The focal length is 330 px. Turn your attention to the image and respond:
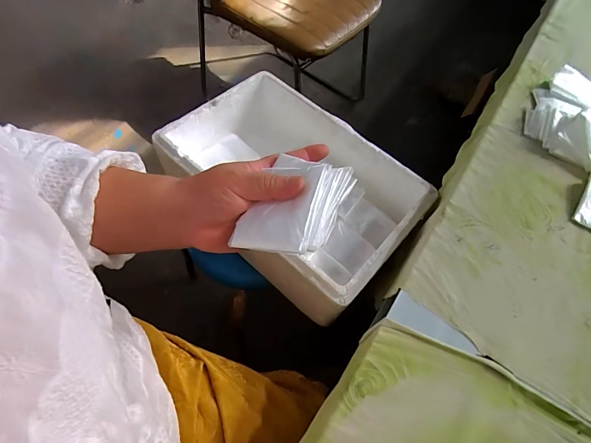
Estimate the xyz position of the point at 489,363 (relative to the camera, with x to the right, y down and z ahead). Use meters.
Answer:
(0.205, 0.151, 0.354)

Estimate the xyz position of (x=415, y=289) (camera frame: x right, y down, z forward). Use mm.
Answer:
(142, 81, 398)

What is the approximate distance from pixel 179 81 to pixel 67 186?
1405 mm

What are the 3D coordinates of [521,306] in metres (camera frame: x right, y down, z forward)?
(0.265, 0.099, 0.390)

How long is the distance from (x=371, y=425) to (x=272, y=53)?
5.359ft

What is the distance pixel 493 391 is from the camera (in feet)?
1.120

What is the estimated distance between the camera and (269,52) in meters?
1.612

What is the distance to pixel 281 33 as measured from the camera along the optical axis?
0.968m

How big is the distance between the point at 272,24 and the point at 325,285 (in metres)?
0.865

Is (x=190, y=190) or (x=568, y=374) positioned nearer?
(x=190, y=190)

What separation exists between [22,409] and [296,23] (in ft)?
3.457

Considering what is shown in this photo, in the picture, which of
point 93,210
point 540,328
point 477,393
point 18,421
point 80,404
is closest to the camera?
point 18,421

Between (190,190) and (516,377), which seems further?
(516,377)

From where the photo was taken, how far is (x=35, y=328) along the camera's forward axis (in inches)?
6.96

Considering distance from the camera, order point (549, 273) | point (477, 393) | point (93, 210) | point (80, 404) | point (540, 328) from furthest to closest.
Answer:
1. point (549, 273)
2. point (540, 328)
3. point (477, 393)
4. point (93, 210)
5. point (80, 404)

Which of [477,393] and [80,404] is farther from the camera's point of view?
[477,393]

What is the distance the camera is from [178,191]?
0.303 meters

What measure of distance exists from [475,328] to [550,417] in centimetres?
10.1

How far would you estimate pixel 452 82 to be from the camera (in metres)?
1.599

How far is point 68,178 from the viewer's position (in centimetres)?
29.9

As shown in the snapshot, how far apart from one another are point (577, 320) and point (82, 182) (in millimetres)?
540

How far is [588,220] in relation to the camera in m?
0.450

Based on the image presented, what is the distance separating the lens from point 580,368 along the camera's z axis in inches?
14.04
